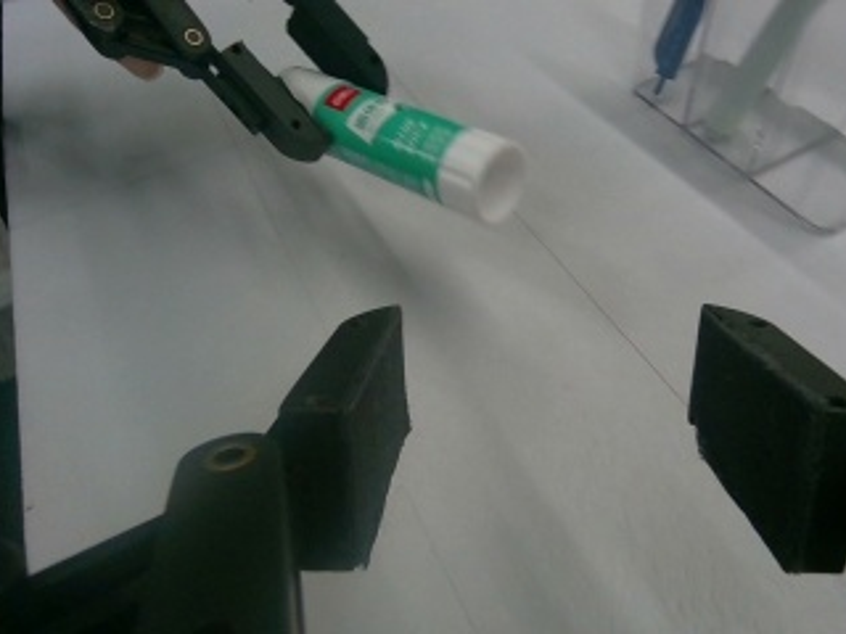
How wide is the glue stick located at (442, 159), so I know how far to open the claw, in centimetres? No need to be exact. 2 cm.
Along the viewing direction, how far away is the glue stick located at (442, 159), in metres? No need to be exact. 0.17 m.
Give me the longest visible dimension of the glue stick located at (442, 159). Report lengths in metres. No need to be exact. 0.07 m.
